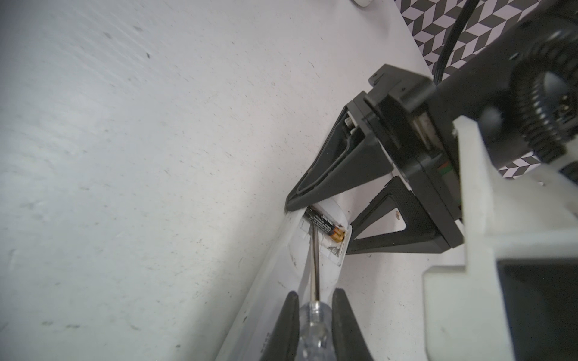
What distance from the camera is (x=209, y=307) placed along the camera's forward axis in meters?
0.111

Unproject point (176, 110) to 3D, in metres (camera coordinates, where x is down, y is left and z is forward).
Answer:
(-0.043, 0.076, 0.115)

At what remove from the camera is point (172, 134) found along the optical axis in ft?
0.368

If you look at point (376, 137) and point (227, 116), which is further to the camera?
point (227, 116)

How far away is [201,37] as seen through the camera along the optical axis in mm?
130

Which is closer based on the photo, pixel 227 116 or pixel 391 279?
pixel 227 116

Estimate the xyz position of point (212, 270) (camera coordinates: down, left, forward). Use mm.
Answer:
(43, 55, 115)

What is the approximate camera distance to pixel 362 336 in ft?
0.208

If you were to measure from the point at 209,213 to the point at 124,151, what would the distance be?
49 millimetres

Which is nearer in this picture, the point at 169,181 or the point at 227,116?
the point at 169,181

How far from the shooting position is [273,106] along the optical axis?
0.516ft

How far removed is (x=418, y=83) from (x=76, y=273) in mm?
155

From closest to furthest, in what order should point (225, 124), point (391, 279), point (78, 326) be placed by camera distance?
1. point (78, 326)
2. point (225, 124)
3. point (391, 279)

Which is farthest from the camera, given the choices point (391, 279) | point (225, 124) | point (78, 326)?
point (391, 279)

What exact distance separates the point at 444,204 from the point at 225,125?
133 millimetres

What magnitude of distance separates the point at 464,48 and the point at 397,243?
1.665 feet

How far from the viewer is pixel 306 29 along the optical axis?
0.198 meters

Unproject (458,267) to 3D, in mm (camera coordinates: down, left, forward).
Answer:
(21, -43, 58)

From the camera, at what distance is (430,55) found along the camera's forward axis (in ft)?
1.455

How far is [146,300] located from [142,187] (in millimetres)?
51

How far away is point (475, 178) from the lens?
0.211 ft

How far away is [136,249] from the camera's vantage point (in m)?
0.096

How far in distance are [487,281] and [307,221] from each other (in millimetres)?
99
